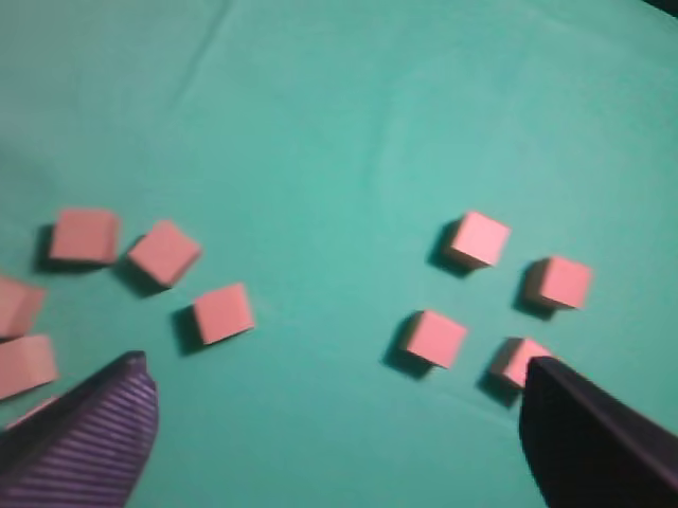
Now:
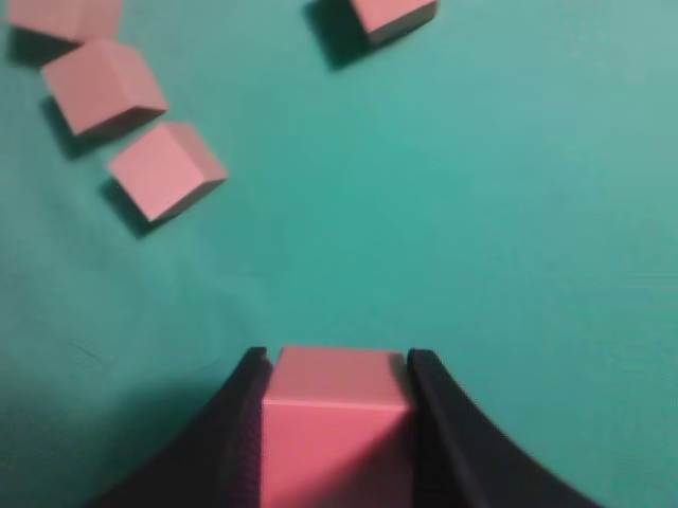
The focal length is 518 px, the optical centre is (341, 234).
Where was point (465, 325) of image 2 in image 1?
out of view
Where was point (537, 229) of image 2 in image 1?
[317, 463]
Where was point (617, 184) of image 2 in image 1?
[364, 432]
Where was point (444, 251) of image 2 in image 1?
[254, 480]
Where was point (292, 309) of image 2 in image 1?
out of view
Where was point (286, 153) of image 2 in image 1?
hidden
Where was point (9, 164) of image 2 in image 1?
out of view
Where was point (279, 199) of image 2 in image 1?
hidden
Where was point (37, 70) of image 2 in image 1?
out of view
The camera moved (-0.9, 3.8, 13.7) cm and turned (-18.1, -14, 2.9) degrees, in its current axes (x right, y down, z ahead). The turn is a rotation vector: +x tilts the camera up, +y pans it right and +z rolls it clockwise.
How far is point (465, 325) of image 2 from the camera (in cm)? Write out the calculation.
Match in image 1: out of view, so can't triangulate
Estimated depth ≈ 24.1 cm
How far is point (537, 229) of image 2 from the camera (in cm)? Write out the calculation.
Match in image 1: (317, 463)
Lens distortion: small
With the camera's turn undone = (317, 463) rotated by (18.1, 14, -2.9) degrees = (450, 286)
Shift in x = 450 - 537 = -87 px
Pixels from centre = 450 - 341 = 109 px
Depth = (focal length · move right - pixels from centre · move ahead) / shift = (518 · (-0.9) - 109 · 13.7) / (-87) = (-466.2 - 1493.3) / (-87) = -1959.5 / (-87) = 22.5 cm
